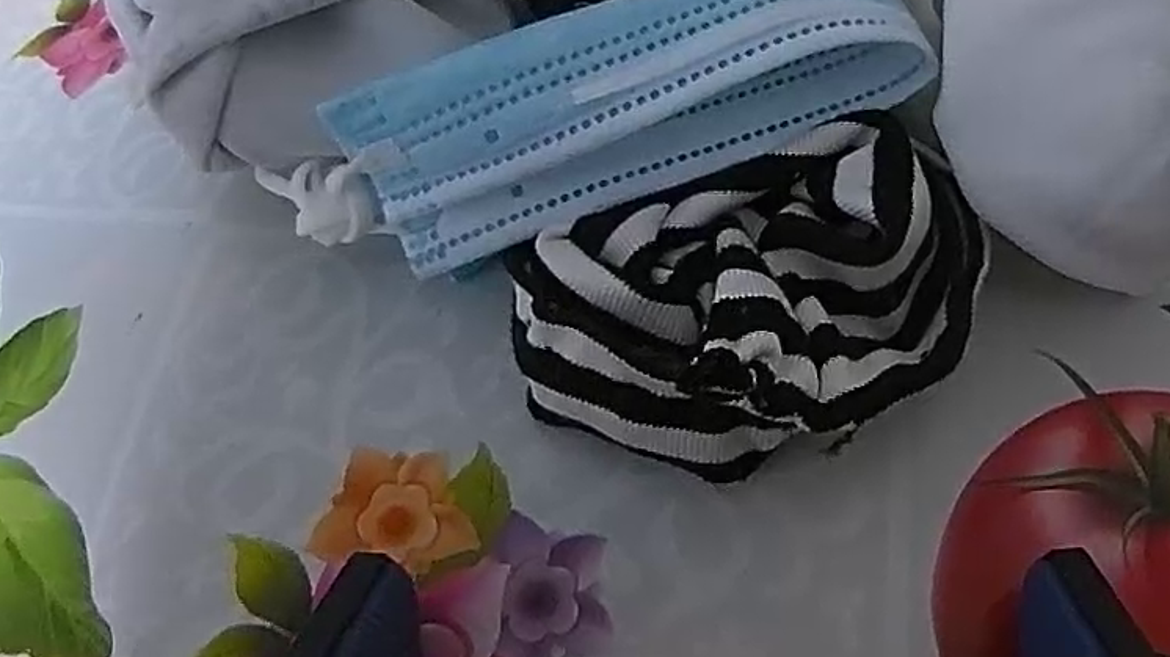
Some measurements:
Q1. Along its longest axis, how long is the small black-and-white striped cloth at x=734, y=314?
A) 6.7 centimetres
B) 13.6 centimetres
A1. A)

